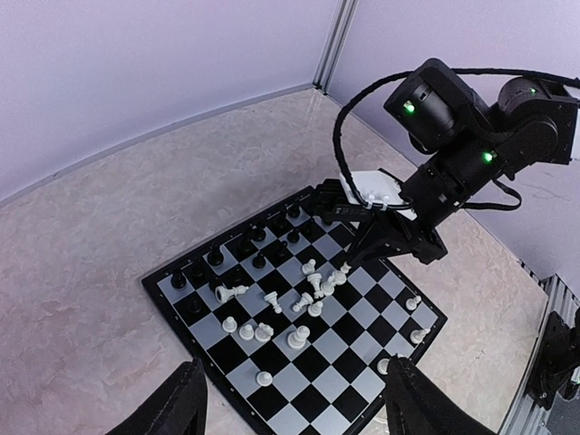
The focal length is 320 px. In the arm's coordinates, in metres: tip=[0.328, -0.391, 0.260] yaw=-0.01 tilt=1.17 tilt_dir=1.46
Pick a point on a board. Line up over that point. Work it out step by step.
Board: at (324, 391)
Where the gripper would land: (239, 421)
Offset right in the image ≈ 0.088 m
Offset up in the image ≈ 0.034 m
Image right, in the arm's axes = (cos(yaw), sin(yaw)) = (cos(-0.01), sin(-0.01)) = (1.000, -0.010)
Image up, in the arm's axes = (-sin(yaw), cos(yaw)) = (0.010, 1.000)
Move = offset right × image right + offset up × image up = 0.088 × (1.000, -0.010) + 0.034 × (0.010, 1.000) = (0.088, 0.033) m
Goal = tip + move = (0.328, -0.391) + (0.088, 0.033) = (0.416, -0.358) m
Length of the move = √(0.088² + 0.033²) = 0.094 m
Lined up before the move (within 0.02 m)? 0.094 ≥ 0.02, so no
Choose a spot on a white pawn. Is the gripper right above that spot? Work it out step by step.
White pawn: at (296, 339)
Where the gripper would land: (239, 421)
Offset right in the image ≈ 0.054 m
Offset up in the image ≈ 0.088 m
Image right, in the arm's axes = (cos(yaw), sin(yaw)) = (cos(-0.01), sin(-0.01)) = (1.000, -0.010)
Image up, in the arm's axes = (-sin(yaw), cos(yaw)) = (0.010, 1.000)
Move = offset right × image right + offset up × image up = 0.054 × (1.000, -0.010) + 0.088 × (0.010, 1.000) = (0.055, 0.087) m
Goal = tip + move = (0.328, -0.391) + (0.055, 0.087) = (0.383, -0.304) m
Length of the move = √(0.055² + 0.087²) = 0.103 m
Lined up (within 0.02 m)? 0.103 ≥ 0.02, so no
